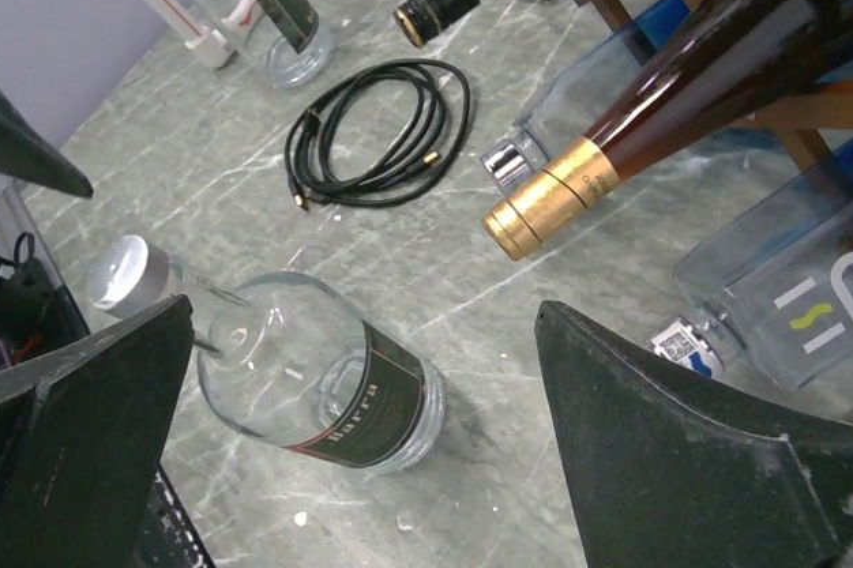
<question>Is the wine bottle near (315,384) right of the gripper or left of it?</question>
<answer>I'd say left.</answer>
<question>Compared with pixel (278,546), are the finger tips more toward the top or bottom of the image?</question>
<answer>The finger tips are nearer the top of the image than pixel (278,546).</answer>
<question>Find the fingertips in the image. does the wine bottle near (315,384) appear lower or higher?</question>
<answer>In the image, the wine bottle near (315,384) appears lower than the fingertips.</answer>
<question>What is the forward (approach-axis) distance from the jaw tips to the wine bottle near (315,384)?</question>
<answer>Still 5.5 cm.</answer>
